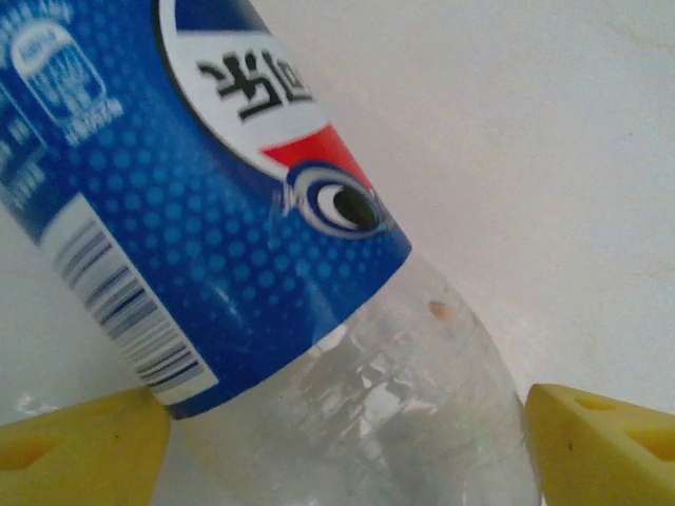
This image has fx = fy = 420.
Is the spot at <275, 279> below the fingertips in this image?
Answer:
No
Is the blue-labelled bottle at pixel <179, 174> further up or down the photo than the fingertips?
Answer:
Up
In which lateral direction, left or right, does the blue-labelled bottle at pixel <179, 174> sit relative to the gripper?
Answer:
Left
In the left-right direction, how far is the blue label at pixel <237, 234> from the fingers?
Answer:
Left: 0.017 meters
